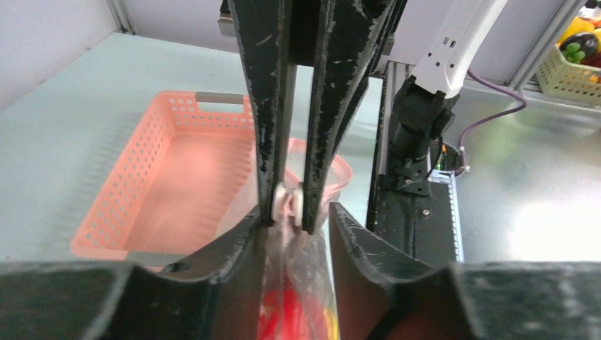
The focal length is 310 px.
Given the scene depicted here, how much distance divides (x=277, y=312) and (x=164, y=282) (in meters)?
0.088

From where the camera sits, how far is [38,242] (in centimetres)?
41.0

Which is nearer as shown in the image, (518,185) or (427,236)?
(427,236)

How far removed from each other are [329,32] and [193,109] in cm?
48.3

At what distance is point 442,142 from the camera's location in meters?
0.548

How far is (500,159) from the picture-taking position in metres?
0.560

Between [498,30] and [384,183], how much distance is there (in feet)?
1.509

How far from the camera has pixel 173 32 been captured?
826mm

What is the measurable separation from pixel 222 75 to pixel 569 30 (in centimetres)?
76.8

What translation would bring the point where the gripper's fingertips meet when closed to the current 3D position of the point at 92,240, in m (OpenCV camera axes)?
(-0.243, 0.063, 0.203)

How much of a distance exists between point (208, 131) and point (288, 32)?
49.8cm

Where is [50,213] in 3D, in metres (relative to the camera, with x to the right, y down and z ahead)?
(-0.367, 0.063, 0.439)

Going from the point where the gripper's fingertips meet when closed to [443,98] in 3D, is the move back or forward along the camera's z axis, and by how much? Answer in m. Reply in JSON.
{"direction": "forward", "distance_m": 0.264}

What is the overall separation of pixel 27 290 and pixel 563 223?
632mm

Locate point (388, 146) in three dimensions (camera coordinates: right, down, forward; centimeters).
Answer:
(15.6, -4.2, 55.1)

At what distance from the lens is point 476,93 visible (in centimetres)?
69.1

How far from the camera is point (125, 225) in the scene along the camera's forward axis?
41.5 centimetres

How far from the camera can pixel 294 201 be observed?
4.18 inches

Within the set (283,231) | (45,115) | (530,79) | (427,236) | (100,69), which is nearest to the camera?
(283,231)

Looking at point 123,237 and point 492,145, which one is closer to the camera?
point 123,237

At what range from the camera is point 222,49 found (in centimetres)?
83.1

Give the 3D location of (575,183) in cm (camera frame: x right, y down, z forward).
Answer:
(48.3, 2.3, 53.5)

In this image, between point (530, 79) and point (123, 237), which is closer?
point (123, 237)

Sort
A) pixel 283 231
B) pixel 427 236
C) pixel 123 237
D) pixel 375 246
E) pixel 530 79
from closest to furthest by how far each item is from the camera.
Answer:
pixel 375 246
pixel 283 231
pixel 123 237
pixel 427 236
pixel 530 79

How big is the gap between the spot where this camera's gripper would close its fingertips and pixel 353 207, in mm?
341

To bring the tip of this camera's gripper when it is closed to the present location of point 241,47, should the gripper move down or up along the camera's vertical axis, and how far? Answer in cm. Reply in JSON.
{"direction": "up", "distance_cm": 5.5}

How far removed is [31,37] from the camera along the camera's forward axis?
611mm
